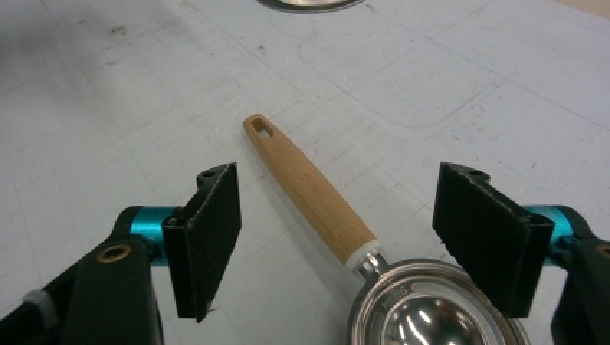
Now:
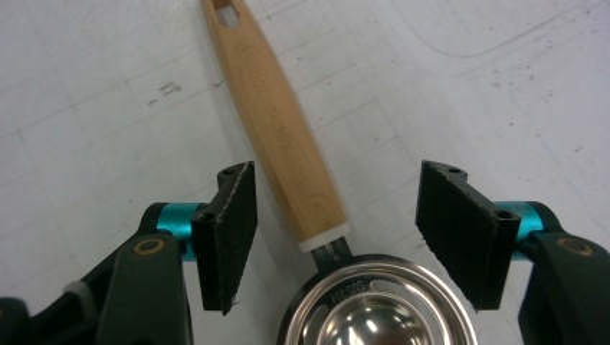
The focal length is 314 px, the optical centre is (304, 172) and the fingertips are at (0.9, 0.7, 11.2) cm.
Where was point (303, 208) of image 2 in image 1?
[343, 233]
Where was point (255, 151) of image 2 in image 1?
[298, 207]
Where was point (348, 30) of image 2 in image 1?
[344, 128]
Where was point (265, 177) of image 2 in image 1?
[309, 223]
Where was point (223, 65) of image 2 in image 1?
[266, 160]
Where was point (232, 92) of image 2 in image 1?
[275, 175]
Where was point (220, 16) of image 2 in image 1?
[260, 134]
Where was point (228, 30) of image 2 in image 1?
[267, 139]
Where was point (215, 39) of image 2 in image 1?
[258, 147]
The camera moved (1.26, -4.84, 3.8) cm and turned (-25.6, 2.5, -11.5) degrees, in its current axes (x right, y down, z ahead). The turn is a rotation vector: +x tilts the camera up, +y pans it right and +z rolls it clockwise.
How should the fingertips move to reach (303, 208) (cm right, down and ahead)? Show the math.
Same point in image 1: (343, 233)
Lens distortion: small
Without the rotation = (343, 233) rotated by (25.6, -2.5, 11.5) degrees = (331, 96)
Parallax in y = 96 - 208 = -112 px
Pixels from centre = 96 - 172 = -76 px
Depth = (focal length · move down - pixels from centre · move ahead) / parallax = (314 · (-4.84) - (-76) · 3.8) / (-112) = (-1519.76 - (-288.8)) / (-112) = -1230.96 / (-112) = 11.0 cm
Right of the camera = (x - centre x) · depth / focal length = (303 - 304) · 11.0 / 314 = 0.0 cm
Down from the camera = (y - centre y) · depth / focal length = (208 - 172) · 11.0 / 314 = 1.3 cm
From the fingertips = (right, down, depth) - fingertips = (0.0, 1.3, 11.0) - (0.9, 0.7, 11.2) = (-0.9, 0.6, -0.2) cm
Is that point where the fingertips would close? yes
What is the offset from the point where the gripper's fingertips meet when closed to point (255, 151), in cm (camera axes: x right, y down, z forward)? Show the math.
Same point in image 1: (298, 207)
Lens distortion: small
Without the rotation = (298, 207) rotated by (25.6, -2.5, 11.5) degrees = (291, 60)
Parallax in y = 60 - 151 = -91 px
Pixels from centre = 60 - 172 = -112 px
Depth = (focal length · move down - pixels from centre · move ahead) / parallax = (314 · (-4.84) - (-112) · 3.8) / (-91) = (-1519.76 - (-425.6)) / (-91) = -1094.16 / (-91) = 12.0 cm
Right of the camera = (x - centre x) · depth / focal length = (255 - 304) · 12.0 / 314 = -1.9 cm
Down from the camera = (y - centre y) · depth / focal length = (151 - 172) · 12.0 / 314 = -0.8 cm
From the fingertips = (right, down, depth) - fingertips = (-1.9, -0.8, 12.0) - (0.9, 0.7, 11.2) = (-2.8, -1.5, 0.8) cm
Is that point where the fingertips would close? maybe
